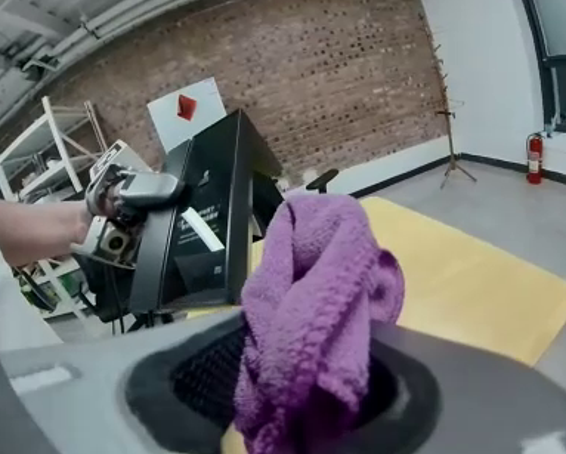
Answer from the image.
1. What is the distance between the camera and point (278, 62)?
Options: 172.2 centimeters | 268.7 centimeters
172.2 centimeters
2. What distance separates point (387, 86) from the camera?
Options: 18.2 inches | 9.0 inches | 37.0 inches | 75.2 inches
75.2 inches
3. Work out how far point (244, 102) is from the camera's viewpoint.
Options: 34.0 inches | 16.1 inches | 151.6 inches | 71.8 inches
71.8 inches
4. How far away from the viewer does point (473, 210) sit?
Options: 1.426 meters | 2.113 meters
1.426 meters
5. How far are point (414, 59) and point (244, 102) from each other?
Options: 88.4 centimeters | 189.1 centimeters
189.1 centimeters
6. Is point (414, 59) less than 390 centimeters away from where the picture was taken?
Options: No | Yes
Yes
